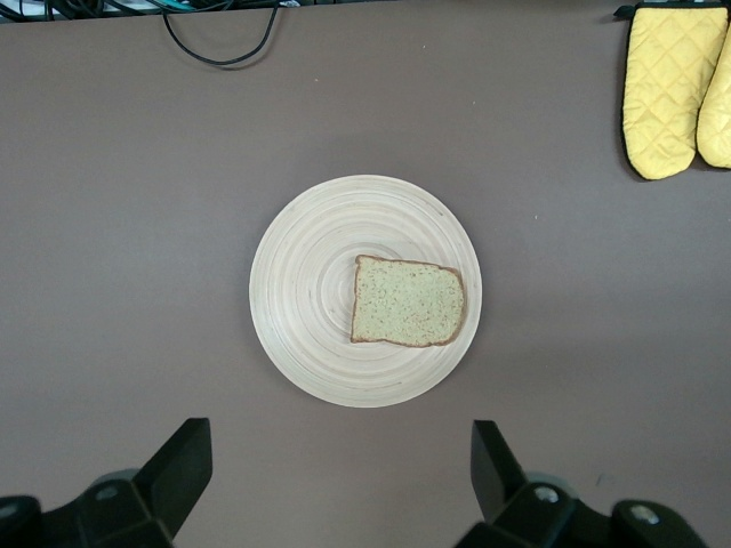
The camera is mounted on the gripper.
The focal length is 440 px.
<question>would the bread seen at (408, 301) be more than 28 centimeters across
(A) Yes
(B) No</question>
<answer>B</answer>
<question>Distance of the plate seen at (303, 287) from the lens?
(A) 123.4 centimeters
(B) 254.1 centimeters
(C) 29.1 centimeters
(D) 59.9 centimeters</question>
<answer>D</answer>
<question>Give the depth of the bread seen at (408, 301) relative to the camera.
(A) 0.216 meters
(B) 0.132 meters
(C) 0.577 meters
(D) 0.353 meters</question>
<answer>C</answer>
